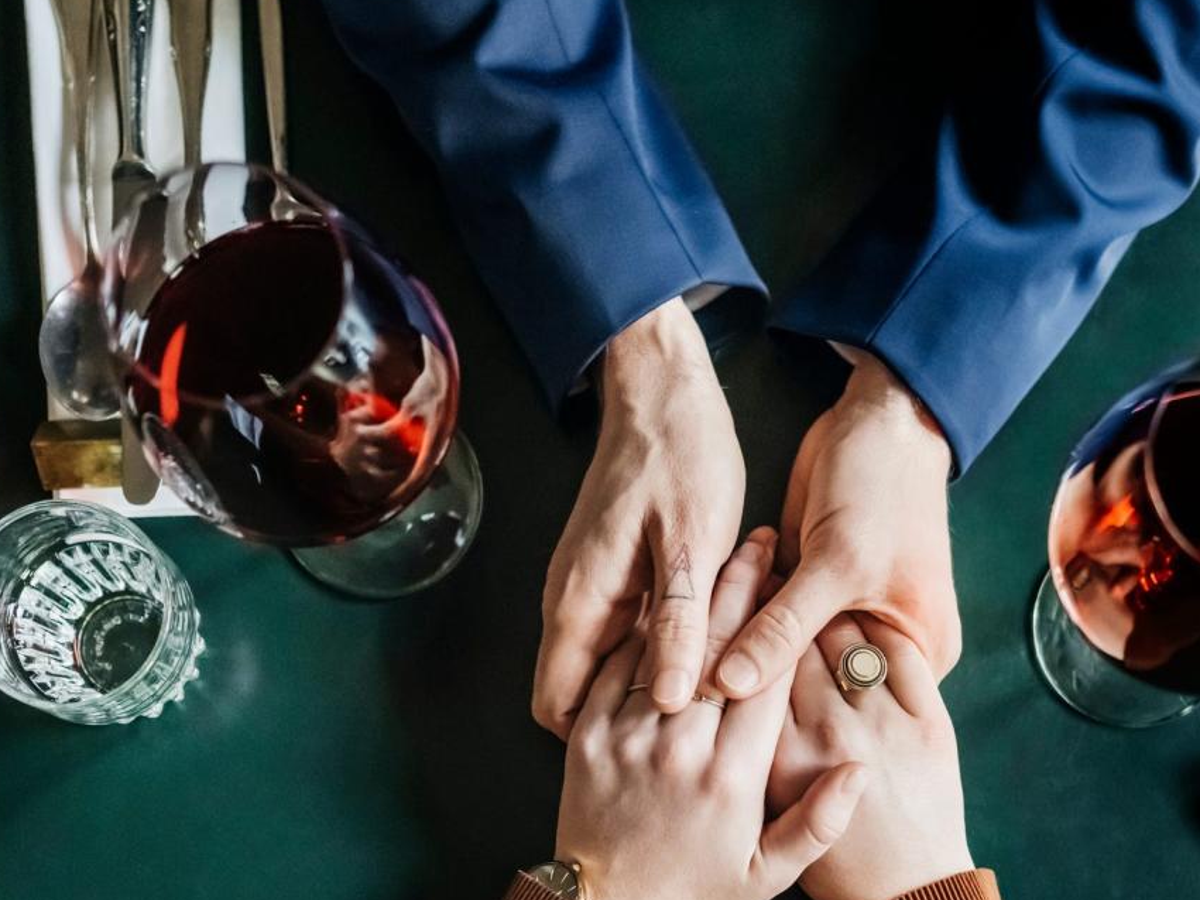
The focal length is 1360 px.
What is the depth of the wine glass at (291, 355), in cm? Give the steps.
Edge pixels: (302, 183), (302, 569)
Real span ≈ 14.7 cm
Span in pixels = 569 - 183 = 386 px
Depth = focal length · real span / span in pixels = 1360 · 14.7 / 386 = 51.8 cm
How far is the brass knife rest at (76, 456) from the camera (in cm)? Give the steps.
Edge pixels: (32, 456), (122, 456)
Real span ≈ 4.3 cm
Span in pixels = 122 - 32 = 90 px
Depth = focal length · real span / span in pixels = 1360 · 4.3 / 90 = 65.0 cm
